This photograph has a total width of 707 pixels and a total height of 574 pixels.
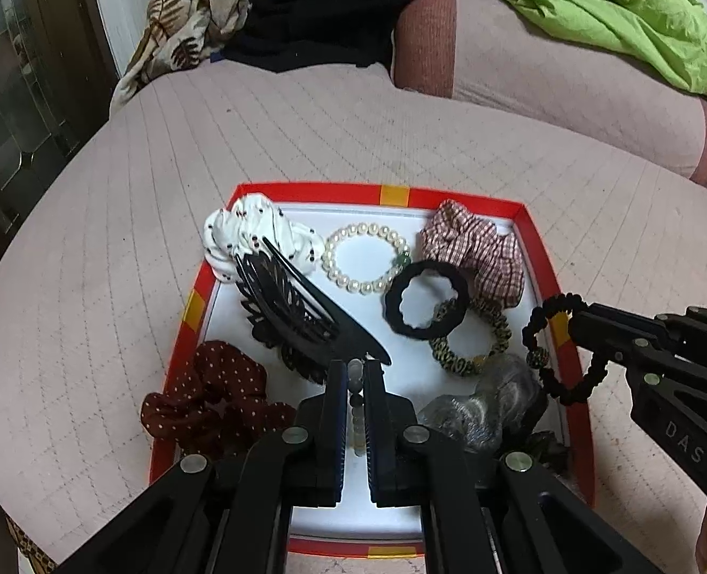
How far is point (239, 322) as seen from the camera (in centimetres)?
22.2

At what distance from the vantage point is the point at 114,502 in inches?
5.72

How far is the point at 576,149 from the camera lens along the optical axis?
0.394 meters

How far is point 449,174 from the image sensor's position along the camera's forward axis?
0.332 m

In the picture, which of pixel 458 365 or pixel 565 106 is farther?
pixel 565 106

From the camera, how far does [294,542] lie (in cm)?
13.4

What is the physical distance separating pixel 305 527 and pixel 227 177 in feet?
1.079

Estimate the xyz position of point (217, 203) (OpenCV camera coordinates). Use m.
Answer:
(-0.135, -0.083, 0.301)

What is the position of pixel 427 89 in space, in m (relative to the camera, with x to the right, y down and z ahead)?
(0.125, -0.335, 0.478)

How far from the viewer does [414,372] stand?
0.671ft

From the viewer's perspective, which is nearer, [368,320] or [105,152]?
[368,320]

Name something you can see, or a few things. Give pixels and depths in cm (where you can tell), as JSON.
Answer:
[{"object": "pink quilted bed", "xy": [305, 131], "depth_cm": 37.2}, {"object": "leopard-print tie", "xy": [471, 345]}, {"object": "black leaf-shaped hair clip", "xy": [300, 313], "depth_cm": 19.3}, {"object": "checked scrunchie", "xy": [476, 254], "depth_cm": 22.4}, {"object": "tray", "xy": [537, 243], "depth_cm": 24.6}, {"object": "plain black hair tie", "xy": [425, 299]}]

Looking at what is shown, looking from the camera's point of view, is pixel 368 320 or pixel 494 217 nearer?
pixel 368 320

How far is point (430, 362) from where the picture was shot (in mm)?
208

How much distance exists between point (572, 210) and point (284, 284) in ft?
1.071

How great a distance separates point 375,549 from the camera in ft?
0.428

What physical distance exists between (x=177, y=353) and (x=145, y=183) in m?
0.263

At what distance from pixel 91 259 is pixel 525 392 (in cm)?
39.1
